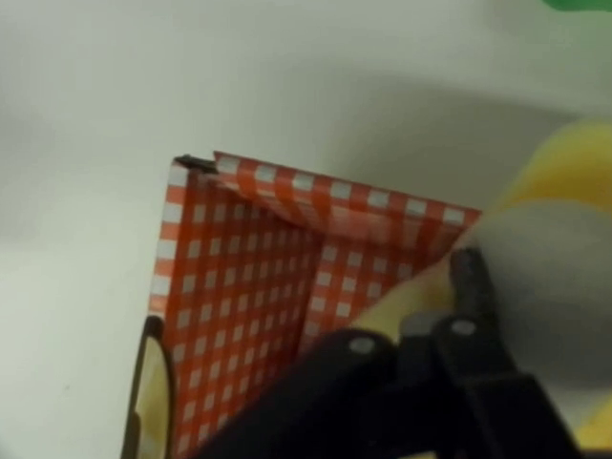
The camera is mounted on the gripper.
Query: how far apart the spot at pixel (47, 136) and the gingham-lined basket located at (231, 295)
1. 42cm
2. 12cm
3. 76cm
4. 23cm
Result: 2
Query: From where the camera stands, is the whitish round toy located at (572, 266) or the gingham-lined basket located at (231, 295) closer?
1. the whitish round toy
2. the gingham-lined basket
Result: 1
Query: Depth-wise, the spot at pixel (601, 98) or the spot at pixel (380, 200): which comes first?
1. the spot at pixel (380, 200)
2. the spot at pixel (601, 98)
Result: 1
